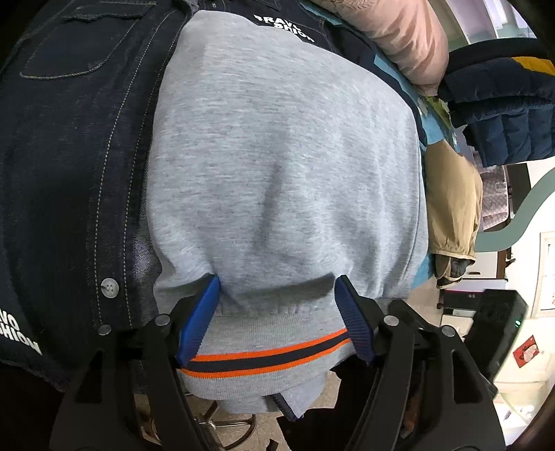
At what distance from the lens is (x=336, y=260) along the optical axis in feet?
0.429

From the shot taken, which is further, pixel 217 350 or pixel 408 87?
pixel 408 87

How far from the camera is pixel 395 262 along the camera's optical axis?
16.5cm

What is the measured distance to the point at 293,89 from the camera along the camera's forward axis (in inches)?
4.13

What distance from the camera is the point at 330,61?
0.388 feet

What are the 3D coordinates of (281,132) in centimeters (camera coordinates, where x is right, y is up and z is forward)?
(0.3, 4.8, 10.3)

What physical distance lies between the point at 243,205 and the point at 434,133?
0.725m

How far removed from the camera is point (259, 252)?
0.360 feet

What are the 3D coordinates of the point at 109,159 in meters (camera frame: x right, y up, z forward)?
(-0.106, 0.042, 0.099)

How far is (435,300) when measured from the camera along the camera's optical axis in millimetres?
1623

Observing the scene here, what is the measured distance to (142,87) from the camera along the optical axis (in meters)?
0.108

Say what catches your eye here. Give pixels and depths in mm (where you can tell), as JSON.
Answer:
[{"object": "navy puffer jacket", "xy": [503, 104]}, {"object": "dark denim jacket", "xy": [69, 156]}, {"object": "grey sweatshirt", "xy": [284, 167], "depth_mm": 105}]

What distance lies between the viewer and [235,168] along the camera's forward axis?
10.0cm

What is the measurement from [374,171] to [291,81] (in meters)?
0.083

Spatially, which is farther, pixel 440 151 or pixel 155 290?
pixel 440 151

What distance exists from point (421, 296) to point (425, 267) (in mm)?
1520

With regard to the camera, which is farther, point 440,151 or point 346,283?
point 440,151

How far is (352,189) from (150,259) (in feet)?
0.445
